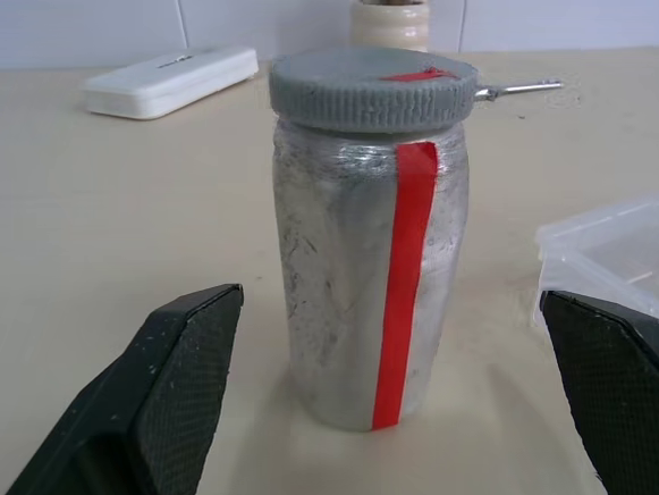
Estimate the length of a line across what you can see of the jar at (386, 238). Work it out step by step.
Physical span ≈ 4.8 cm
Endpoints: (279, 238), (462, 238)
Apparent span = 462 - 279 = 183 px
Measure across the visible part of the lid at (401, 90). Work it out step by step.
Physical span ≈ 4.5 cm
Endpoints: (270, 90), (476, 90)
Apparent span = 476 - 270 = 206 px
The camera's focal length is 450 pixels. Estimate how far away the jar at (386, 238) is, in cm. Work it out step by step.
Depth = focal length * physical span / apparent span = 450 * 4.8 / 183 = 11.8 cm
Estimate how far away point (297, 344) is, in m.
0.136
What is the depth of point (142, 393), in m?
0.060
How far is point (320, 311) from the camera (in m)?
0.120
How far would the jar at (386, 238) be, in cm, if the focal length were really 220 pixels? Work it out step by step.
Depth = focal length * physical span / apparent span = 220 * 4.8 / 183 = 5.8 cm
